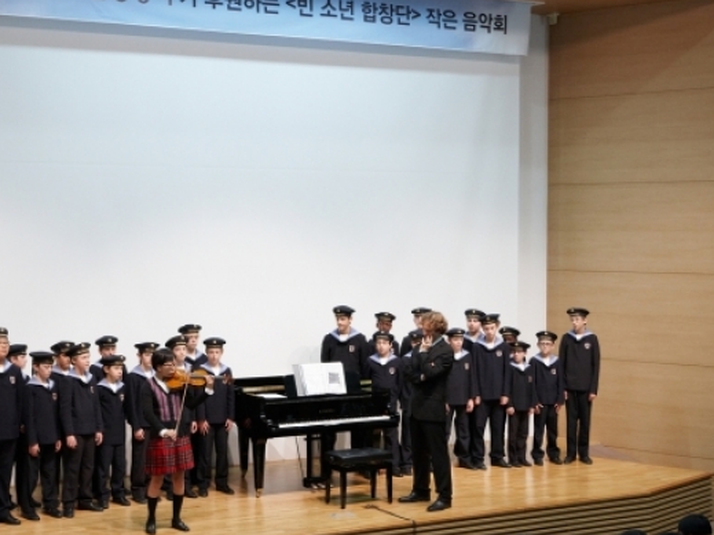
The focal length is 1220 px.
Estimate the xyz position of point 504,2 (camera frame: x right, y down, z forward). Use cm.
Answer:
(140, -252, 1171)

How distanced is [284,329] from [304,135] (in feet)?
5.76

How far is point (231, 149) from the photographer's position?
10680 mm

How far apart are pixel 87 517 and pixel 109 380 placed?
3.34 feet

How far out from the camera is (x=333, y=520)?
8610 mm

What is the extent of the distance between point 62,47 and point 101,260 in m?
1.77

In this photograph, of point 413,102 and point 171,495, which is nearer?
point 171,495

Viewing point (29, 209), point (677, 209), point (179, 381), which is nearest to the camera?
point (179, 381)

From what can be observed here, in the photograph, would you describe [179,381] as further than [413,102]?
No

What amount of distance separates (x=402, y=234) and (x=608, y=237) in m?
2.10

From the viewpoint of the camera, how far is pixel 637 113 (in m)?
11.9

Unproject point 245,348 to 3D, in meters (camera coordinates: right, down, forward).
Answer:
(-0.99, 0.72, 10.79)

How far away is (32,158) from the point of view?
9.83 metres

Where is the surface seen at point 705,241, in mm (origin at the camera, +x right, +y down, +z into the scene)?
(3191, -240, 11372)

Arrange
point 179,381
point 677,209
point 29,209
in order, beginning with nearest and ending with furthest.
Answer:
point 179,381 < point 29,209 < point 677,209

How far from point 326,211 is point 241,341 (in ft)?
4.71

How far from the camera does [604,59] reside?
477 inches

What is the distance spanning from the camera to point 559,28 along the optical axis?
1245 centimetres

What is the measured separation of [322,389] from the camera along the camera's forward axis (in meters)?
9.41

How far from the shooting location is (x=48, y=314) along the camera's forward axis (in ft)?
32.4

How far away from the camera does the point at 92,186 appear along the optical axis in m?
10.1

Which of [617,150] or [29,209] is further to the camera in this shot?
[617,150]

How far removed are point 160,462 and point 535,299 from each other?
5433 millimetres
